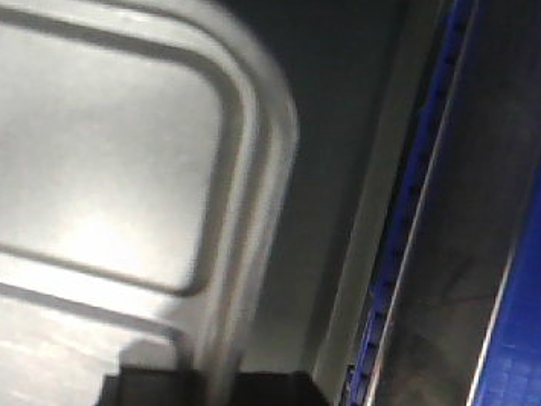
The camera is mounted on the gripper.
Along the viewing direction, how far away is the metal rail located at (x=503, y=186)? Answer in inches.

It's roughly 10.7 in from the lens.

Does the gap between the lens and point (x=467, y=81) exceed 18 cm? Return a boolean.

true

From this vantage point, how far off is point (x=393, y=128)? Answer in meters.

Close to 0.305 m.

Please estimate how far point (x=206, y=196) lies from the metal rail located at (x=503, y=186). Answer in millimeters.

Roughly 180 mm in a straight line.

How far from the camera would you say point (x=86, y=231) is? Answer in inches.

4.7 in or so.

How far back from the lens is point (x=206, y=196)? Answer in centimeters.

Looks like 11.7 cm.

